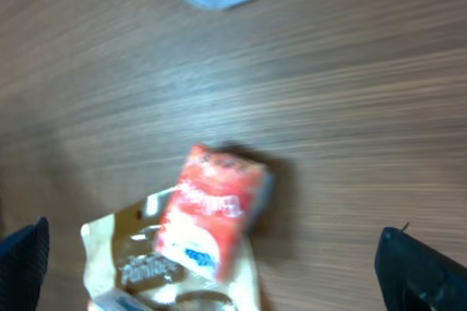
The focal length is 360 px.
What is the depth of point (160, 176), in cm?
27.9
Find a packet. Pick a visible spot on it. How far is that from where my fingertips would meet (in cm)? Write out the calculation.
Where the fingertips would meet: pixel (210, 243), depth: about 9.5 cm
Packet: pixel (218, 200), depth: about 20.4 cm
Ahead = object depth - fingertip depth = 20.4 - 9.5 = 10.9 cm
Right of the fingertips: about 0.4 cm
Down from the fingertips: about 1.5 cm
Total distance = sqrt(ahead^2 + right^2 + down^2) = sqrt(10.9^2 + 0.4^2 + 1.5^2) = 11.0 cm
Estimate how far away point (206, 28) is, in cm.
25.6
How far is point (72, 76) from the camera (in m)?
0.339
